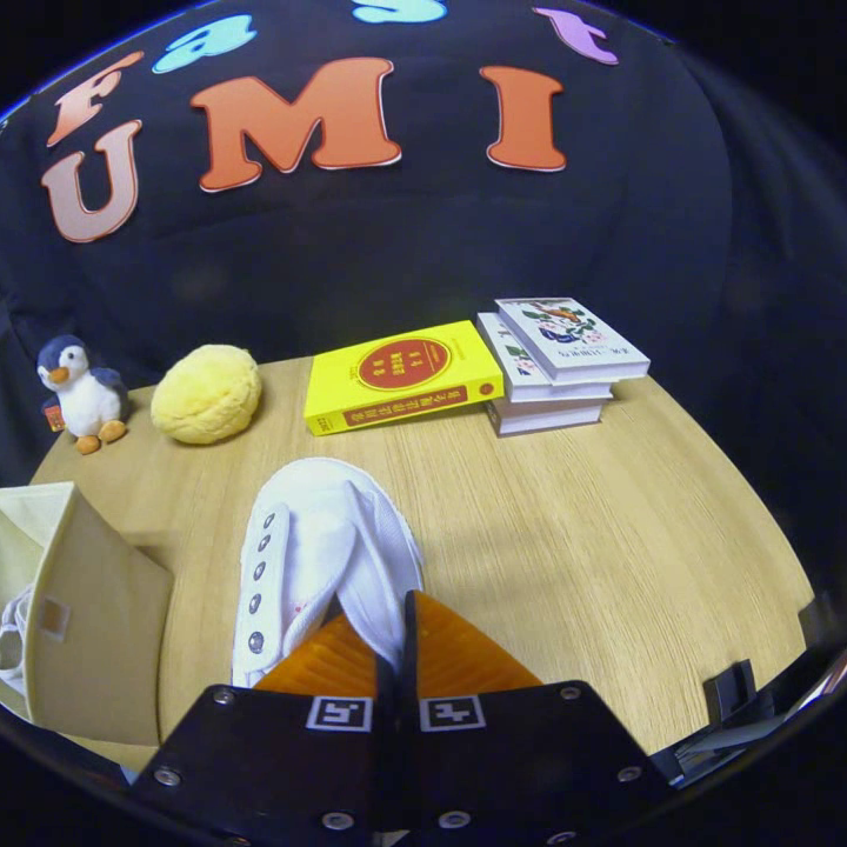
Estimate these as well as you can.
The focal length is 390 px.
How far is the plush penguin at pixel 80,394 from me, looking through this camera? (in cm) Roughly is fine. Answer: Its depth is about 49 centimetres.
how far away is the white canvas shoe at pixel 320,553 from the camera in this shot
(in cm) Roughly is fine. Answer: Around 13 centimetres.
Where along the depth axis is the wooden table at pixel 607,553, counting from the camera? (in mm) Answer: Maybe 312 millimetres.
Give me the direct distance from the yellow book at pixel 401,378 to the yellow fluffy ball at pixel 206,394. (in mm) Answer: About 256 millimetres.
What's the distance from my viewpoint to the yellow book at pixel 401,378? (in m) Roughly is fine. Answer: Close to 0.49 metres.
